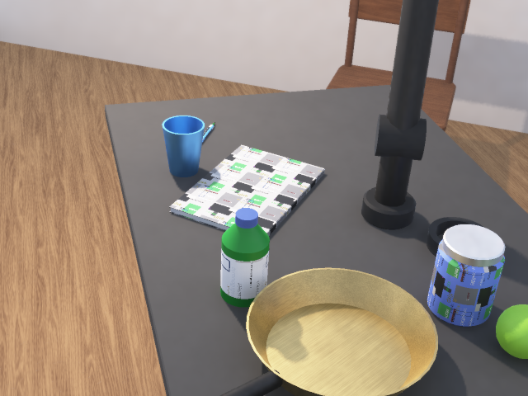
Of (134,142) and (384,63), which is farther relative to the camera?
(384,63)

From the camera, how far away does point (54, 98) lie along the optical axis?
3541mm

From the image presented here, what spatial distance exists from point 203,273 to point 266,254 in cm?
13.0

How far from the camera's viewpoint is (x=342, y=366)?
0.938 metres

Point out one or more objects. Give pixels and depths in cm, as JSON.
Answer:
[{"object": "book", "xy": [248, 188], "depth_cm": 127.4}, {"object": "pan", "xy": [338, 336], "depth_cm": 98.5}]

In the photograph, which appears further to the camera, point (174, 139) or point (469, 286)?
point (174, 139)

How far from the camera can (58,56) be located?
3.977m

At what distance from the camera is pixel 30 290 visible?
7.738 feet

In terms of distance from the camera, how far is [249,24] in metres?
3.624

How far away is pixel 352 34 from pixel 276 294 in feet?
6.358

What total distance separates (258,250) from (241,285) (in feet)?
0.196

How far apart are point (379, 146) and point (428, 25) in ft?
0.629

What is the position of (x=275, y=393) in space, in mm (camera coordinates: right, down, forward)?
(14, 235, 901)

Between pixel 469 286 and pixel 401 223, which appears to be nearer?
pixel 469 286

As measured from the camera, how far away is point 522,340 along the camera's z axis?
0.935m

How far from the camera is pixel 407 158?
115.7cm

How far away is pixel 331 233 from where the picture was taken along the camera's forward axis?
1.190 metres

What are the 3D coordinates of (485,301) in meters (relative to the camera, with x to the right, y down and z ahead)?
(0.294, 0.137, 0.993)
